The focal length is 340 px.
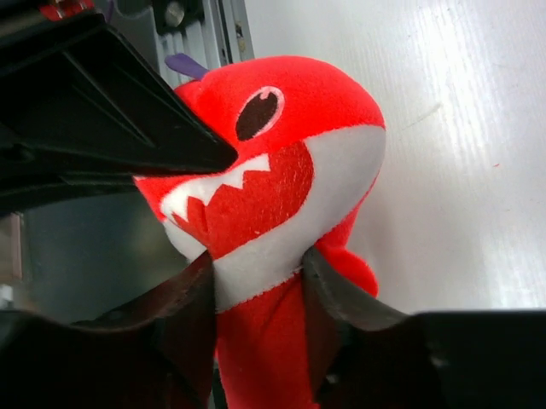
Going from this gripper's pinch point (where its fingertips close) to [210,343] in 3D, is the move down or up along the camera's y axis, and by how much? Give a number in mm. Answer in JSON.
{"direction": "down", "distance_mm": 24}

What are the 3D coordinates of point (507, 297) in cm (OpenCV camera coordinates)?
(18.1, 7.1, 26.0)

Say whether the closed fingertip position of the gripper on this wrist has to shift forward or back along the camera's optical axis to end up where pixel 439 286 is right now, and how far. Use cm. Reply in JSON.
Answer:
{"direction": "forward", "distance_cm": 13.2}

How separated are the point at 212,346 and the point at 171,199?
5.8cm

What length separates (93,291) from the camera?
18.73 inches

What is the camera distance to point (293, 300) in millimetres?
124

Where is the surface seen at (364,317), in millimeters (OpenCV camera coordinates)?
(19, 23, 69)

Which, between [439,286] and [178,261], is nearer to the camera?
[439,286]

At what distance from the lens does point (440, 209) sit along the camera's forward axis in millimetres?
282

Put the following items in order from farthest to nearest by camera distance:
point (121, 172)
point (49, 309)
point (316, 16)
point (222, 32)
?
1. point (49, 309)
2. point (222, 32)
3. point (316, 16)
4. point (121, 172)

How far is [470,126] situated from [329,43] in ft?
0.498

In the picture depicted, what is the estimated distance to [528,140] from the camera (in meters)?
0.255

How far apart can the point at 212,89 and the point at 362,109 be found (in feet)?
0.212

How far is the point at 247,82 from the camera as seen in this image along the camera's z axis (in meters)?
0.135

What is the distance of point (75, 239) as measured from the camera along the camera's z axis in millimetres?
490

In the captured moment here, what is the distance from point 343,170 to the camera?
127mm

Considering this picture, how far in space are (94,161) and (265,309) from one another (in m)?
0.086

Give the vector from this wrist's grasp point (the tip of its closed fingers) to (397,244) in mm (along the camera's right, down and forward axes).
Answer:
(113, 15, 148)

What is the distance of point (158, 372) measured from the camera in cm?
6.1

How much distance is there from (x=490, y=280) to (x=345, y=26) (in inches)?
10.23

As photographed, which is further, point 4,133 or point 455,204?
point 455,204

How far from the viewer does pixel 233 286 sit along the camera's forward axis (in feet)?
0.401

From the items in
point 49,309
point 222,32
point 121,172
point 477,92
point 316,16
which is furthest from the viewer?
point 49,309

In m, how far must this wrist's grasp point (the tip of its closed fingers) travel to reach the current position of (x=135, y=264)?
0.344

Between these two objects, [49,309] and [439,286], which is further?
[49,309]

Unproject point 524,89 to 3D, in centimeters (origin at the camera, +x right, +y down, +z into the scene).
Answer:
(19.2, -9.1, 25.7)

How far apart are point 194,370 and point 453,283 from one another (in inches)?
10.07
